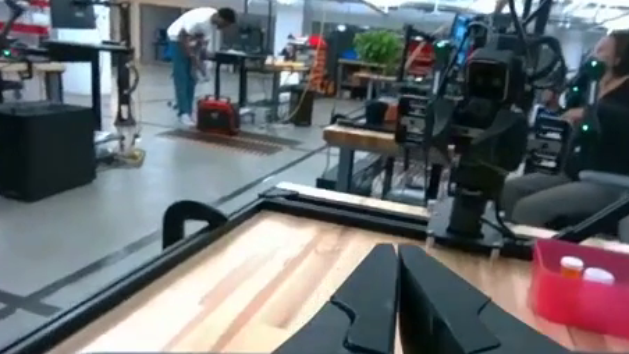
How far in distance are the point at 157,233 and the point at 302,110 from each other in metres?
3.075

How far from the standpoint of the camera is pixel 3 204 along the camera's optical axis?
3.067 m

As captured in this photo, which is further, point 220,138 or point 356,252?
point 220,138

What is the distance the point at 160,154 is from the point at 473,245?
4285 millimetres

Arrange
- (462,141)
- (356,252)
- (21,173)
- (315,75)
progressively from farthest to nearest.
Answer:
(315,75) → (21,173) → (356,252) → (462,141)

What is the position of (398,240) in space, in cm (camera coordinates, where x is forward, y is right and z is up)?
(76.9, 14.7, -11.0)

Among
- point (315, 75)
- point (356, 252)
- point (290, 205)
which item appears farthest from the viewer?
point (315, 75)

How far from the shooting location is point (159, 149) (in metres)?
4.800

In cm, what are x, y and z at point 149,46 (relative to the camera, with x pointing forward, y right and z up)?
(571.2, -197.5, 157.3)

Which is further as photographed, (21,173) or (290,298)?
(21,173)

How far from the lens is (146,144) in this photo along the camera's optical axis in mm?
4937

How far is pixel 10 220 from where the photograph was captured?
2836 millimetres

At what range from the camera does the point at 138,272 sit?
56.8 cm

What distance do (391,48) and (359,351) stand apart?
7.004 feet

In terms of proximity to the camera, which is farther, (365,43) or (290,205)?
(365,43)

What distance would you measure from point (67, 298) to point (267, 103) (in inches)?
155.31

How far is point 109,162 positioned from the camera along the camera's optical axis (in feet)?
13.634

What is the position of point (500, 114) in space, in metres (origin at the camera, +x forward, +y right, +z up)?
(0.475, 0.203, 0.068)

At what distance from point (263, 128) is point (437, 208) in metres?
5.040

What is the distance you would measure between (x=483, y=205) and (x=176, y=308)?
0.499 metres

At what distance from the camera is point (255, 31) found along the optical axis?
5150 millimetres

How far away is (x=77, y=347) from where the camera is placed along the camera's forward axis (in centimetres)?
45.0

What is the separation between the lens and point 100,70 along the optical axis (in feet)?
14.407
